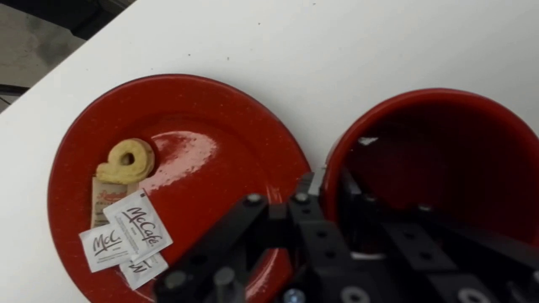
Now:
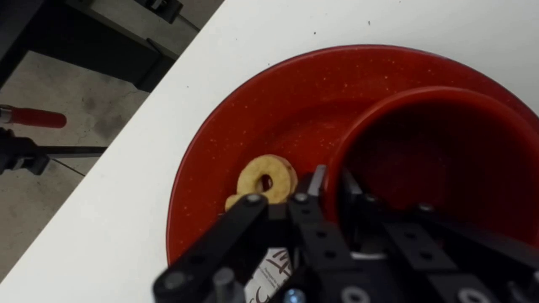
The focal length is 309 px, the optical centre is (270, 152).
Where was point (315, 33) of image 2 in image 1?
[189, 54]
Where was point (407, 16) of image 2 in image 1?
[255, 62]
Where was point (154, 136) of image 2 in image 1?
[53, 103]
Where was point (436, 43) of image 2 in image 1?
[269, 87]
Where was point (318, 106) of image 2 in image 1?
[177, 112]
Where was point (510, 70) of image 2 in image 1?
[311, 119]
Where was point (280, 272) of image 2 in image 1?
[130, 223]
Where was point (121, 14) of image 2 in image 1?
out of view
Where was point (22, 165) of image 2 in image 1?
out of view
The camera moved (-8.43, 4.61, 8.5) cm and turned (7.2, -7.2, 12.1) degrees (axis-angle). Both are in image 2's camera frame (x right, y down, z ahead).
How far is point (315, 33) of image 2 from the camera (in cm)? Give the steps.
In image 1: (189, 54)
Lens distortion: small
Without the rotation = (189, 54) rotated by (-7.2, 7.2, -12.1) degrees = (217, 111)
Parallax in x = 217 - 315 = -98 px
Pixels from centre = 217 - 270 = -53 px
Depth = (focal length × move right - pixels from centre × move ahead) / parallax = (309 × (-8.43) - (-53) × 8.5) / (-98) = (-2604.87 - (-450.5)) / (-98) = -2154.37 / (-98) = 22.0 cm
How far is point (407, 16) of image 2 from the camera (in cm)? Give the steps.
In image 1: (255, 62)
Lens distortion: small
Without the rotation = (255, 62) rotated by (-7.2, 7.2, -12.1) degrees = (280, 104)
Parallax in x = 280 - 407 = -127 px
Pixels from centre = 280 - 270 = 10 px
Depth = (focal length × move right - pixels from centre × move ahead) / parallax = (309 × (-8.43) - 10 × 8.5) / (-127) = (-2604.87 - 85) / (-127) = -2689.87 / (-127) = 21.2 cm
